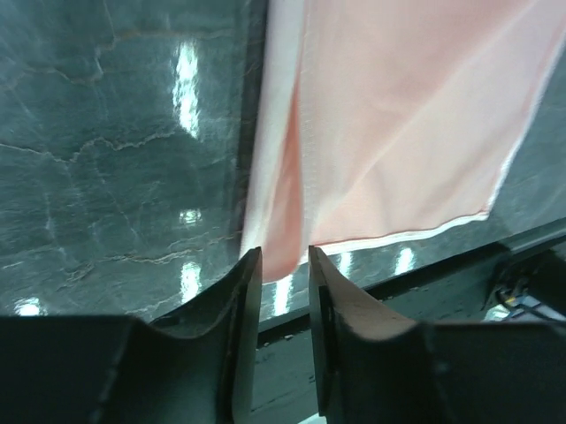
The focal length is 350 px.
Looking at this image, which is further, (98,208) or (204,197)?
(204,197)

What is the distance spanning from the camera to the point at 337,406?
0.244ft

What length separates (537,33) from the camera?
0.757 ft

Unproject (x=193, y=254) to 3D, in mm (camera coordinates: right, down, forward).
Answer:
(-46, 20, 169)

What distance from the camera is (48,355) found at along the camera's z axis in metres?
0.033

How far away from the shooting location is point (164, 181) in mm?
145

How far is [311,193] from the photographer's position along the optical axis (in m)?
0.185

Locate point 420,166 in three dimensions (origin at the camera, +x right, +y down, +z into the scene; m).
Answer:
(0.087, -0.031, 0.228)

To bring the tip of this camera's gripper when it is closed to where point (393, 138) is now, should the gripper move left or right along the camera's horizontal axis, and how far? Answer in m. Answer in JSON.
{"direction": "right", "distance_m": 0.063}

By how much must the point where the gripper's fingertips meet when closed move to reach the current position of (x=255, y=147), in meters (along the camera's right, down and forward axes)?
(-0.013, -0.049, 0.010)

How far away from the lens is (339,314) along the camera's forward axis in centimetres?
8.2

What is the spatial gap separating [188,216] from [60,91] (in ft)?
0.225

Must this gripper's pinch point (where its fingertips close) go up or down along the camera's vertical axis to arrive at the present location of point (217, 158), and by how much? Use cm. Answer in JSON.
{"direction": "up", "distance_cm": 4.3}

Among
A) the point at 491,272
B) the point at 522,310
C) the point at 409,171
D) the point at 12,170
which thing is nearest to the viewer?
the point at 12,170

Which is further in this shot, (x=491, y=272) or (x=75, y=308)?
(x=491, y=272)

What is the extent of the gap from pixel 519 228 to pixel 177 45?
40.0cm

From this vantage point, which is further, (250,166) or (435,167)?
(435,167)

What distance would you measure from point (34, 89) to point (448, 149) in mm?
230

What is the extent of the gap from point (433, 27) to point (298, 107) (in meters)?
0.090

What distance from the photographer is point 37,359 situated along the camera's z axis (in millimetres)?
32

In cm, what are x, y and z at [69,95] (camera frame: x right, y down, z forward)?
(-7.3, -3.9, 11.4)

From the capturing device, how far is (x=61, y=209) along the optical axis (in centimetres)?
12.9

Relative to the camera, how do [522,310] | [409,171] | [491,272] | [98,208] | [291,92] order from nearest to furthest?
[98,208], [291,92], [409,171], [491,272], [522,310]

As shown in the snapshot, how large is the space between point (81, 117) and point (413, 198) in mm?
200

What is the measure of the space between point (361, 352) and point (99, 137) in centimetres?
11.9

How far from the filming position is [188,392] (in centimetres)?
5.6

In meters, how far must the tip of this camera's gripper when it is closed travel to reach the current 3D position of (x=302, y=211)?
0.043
